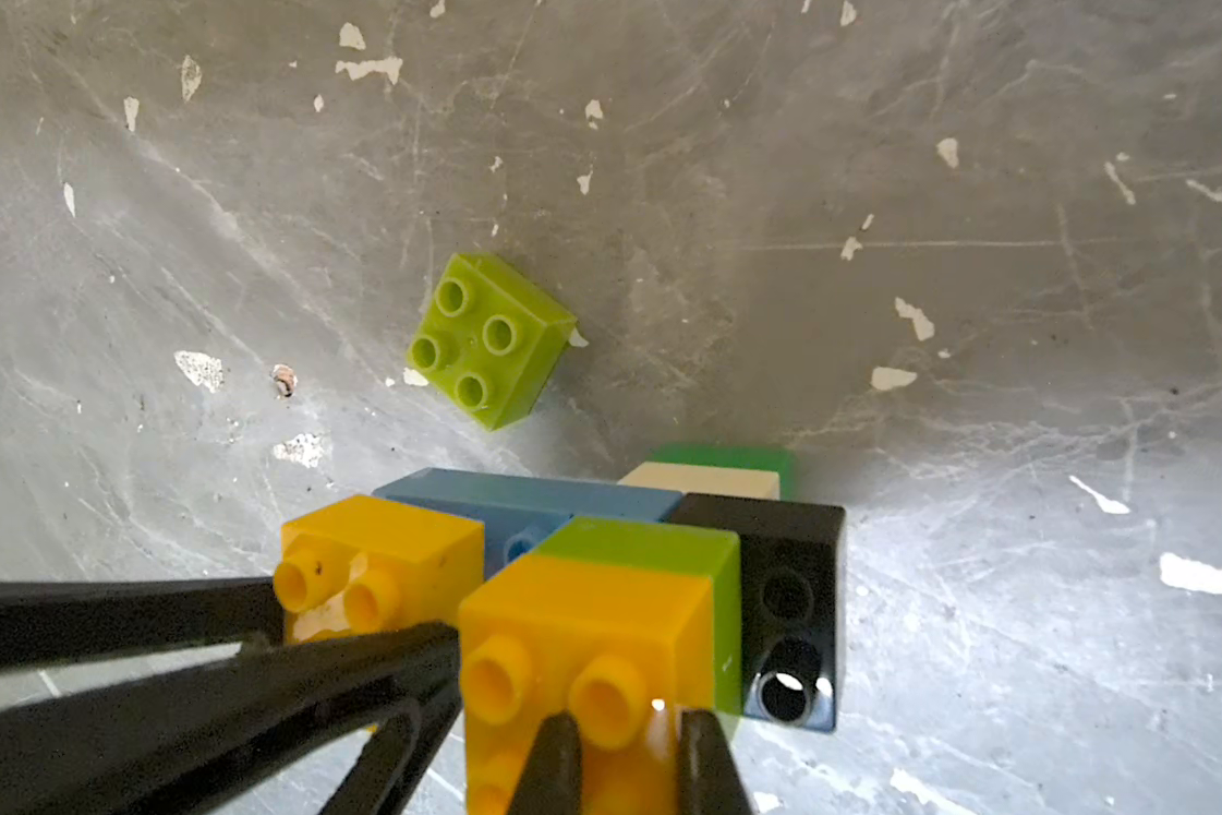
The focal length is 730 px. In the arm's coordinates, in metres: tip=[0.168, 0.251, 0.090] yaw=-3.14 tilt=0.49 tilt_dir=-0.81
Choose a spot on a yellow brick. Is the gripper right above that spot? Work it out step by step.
Yellow brick: pixel (378, 564)
Spot straight below the gripper: (624, 750)
Offset right in the image ≈ -0.050 m
Offset up in the image ≈ 0.010 m
Image right, in the arm's axes = (cos(yaw), sin(yaw)) = (cos(-3.14), sin(-3.14)) = (-1.000, -0.002)
Image up, in the arm's axes = (-sin(yaw), cos(yaw)) = (0.002, -1.000)
Move = offset right × image right + offset up × image up = -0.050 × (-1.000, -0.002) + 0.010 × (0.002, -1.000) = (0.050, -0.010) m
Target = tip + move = (0.168, 0.251) + (0.050, -0.010) = (0.218, 0.241) m
Length of the move = √(0.050² + (-0.010)²) = 0.051 m
Lined up (within 0.02 m)? 0.051 ≥ 0.02, so no
